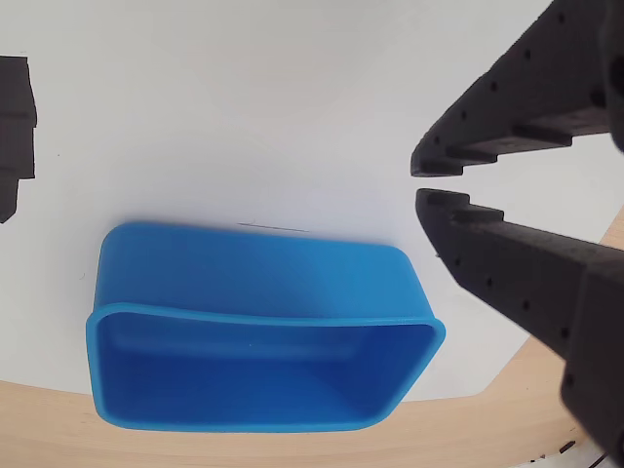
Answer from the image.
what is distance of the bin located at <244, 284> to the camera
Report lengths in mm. About 217 millimetres.
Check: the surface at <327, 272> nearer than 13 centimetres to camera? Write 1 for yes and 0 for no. 0
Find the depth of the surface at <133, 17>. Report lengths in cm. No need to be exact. That's 17 centimetres.
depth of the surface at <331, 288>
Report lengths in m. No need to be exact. Roughly 0.23 metres.
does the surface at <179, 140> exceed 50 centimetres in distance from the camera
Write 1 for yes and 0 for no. 0
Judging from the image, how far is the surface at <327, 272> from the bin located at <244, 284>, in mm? About 61 millimetres apart.
